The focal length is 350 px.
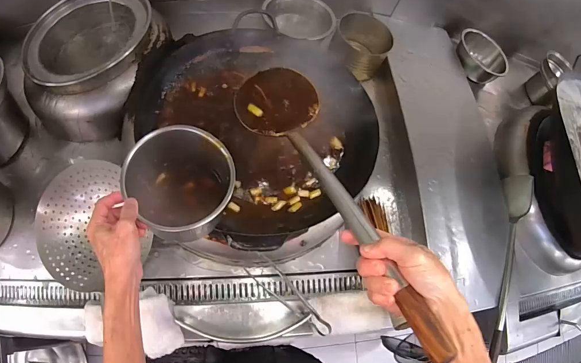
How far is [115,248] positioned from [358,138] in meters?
0.467

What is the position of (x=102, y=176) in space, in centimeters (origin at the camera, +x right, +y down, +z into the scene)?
(-37.9, -2.0, 64.4)

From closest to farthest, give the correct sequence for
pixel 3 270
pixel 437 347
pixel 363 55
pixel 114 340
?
pixel 437 347 → pixel 114 340 → pixel 3 270 → pixel 363 55

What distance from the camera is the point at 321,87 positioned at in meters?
0.693

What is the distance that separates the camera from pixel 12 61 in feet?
2.429

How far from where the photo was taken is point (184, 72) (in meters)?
0.687

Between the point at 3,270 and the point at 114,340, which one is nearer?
the point at 114,340

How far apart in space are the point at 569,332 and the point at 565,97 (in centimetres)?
170.4

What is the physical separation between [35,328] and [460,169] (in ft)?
3.447

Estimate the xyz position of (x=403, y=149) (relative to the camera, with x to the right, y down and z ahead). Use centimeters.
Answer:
(28.9, -8.8, 87.9)

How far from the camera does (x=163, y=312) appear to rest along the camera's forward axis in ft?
1.740

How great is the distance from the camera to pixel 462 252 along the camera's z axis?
74.4 cm

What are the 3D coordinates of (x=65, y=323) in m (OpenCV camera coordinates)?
(-0.435, 0.260, 0.536)

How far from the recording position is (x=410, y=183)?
33.37 inches

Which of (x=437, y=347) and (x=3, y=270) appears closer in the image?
(x=437, y=347)

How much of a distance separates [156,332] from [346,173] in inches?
17.77

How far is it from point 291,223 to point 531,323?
711 millimetres

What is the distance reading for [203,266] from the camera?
70.4cm

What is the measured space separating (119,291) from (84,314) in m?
0.292

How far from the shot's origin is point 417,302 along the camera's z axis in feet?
0.988

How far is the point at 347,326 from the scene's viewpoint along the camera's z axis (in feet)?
2.146

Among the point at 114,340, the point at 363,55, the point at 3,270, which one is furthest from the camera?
the point at 363,55

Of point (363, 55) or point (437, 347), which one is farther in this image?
point (363, 55)
